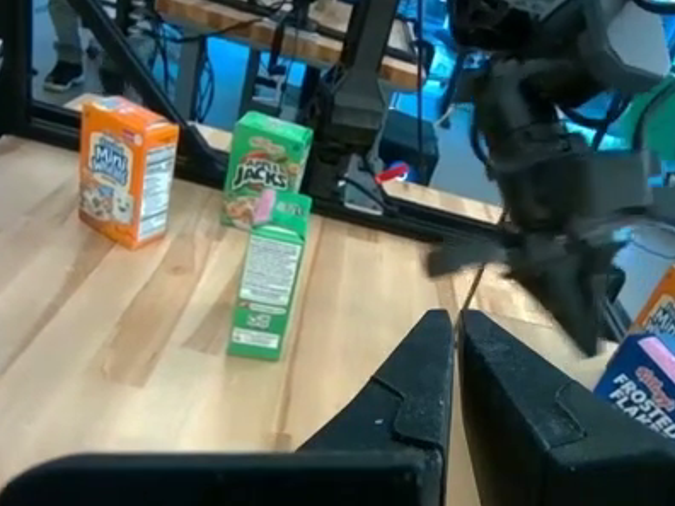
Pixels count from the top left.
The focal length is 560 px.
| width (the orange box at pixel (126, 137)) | 8.2 cm |
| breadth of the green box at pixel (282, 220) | 3.8 cm |
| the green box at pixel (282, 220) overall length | 13.5 cm |
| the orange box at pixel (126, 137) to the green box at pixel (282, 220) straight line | 18.8 cm |
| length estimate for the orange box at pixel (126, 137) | 13.2 cm |
